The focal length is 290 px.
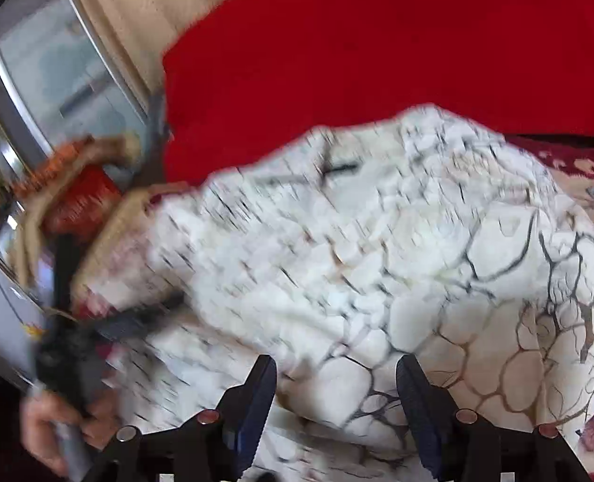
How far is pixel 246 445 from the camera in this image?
0.230 ft

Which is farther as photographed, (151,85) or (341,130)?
(151,85)

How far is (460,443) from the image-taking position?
56mm

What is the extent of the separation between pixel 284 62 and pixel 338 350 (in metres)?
0.467

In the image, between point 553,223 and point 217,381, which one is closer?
point 553,223

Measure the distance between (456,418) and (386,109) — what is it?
366mm

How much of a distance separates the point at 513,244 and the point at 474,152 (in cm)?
10.2

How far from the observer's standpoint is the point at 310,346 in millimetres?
171

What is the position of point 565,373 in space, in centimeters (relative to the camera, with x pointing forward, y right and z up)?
(7.9, 12.1, -5.6)

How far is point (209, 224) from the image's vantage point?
0.335m

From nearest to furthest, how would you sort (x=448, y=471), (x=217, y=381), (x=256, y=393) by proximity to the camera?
1. (x=448, y=471)
2. (x=256, y=393)
3. (x=217, y=381)

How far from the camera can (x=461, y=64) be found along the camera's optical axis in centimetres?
26.6

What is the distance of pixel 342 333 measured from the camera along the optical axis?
0.541 feet

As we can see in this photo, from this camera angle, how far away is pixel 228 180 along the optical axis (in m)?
0.382

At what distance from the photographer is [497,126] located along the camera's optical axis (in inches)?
10.85

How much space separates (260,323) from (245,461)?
5.56 inches

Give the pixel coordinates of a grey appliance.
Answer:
(46, 83)

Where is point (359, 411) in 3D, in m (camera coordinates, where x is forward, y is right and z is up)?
(0.126, 0.030, -0.086)
